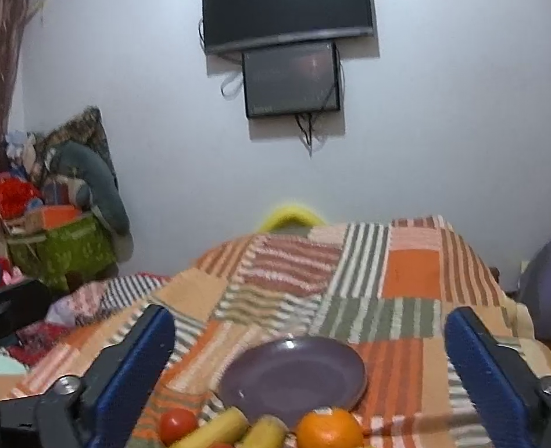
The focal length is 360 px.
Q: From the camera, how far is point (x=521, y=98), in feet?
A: 4.0
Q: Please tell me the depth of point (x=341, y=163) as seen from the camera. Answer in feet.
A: 4.9
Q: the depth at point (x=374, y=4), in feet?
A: 4.2
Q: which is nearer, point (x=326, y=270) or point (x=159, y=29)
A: point (x=326, y=270)
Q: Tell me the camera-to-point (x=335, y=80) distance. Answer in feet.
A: 4.4
